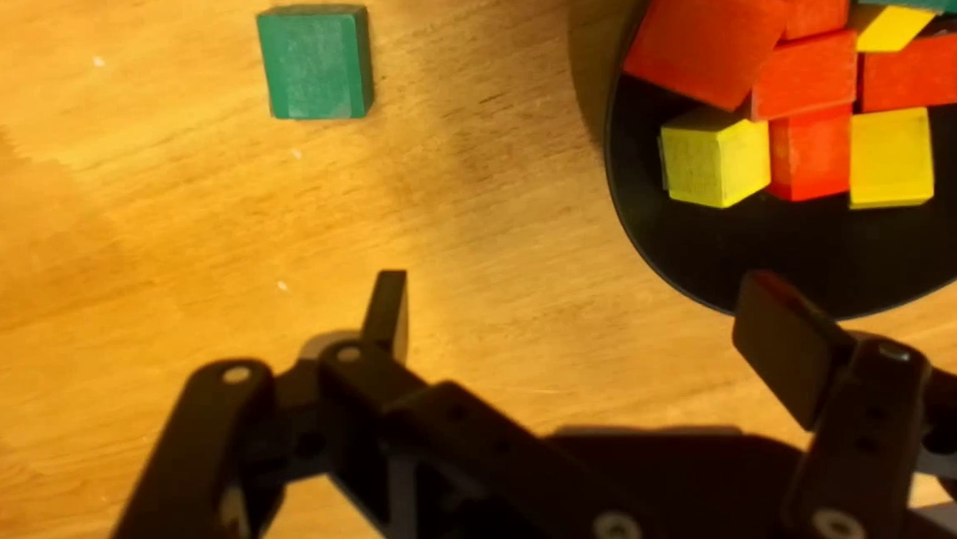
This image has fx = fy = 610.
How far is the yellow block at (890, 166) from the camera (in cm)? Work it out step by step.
Actual size ≈ 3.9 cm
Opposite edges: (887, 111), (893, 206)
Apparent size = √((893 − 887)² + (206 − 111)²) = 95 px
Depth = focal length × actual size / apparent size = 610 × 3.9 / 95 = 25.0 cm
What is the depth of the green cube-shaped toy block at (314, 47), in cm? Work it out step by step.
Actual size ≈ 4.2 cm
Opposite edges: (311, 5), (321, 117)
Apparent size = √((321 − 311)² + (117 − 5)²) = 112 px
Depth = focal length × actual size / apparent size = 610 × 4.2 / 112 = 22.9 cm
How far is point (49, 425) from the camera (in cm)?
36.2
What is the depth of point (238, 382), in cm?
10.3
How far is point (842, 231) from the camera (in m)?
0.270
